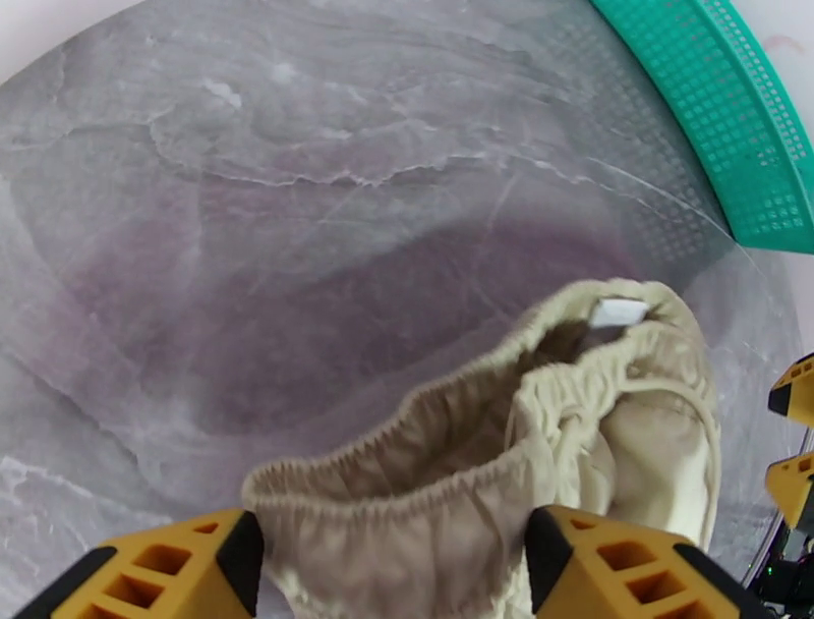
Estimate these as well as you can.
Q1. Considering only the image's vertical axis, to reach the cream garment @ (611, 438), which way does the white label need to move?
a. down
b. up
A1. a

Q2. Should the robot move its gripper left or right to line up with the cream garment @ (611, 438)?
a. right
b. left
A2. a

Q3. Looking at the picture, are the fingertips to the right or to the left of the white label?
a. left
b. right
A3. a

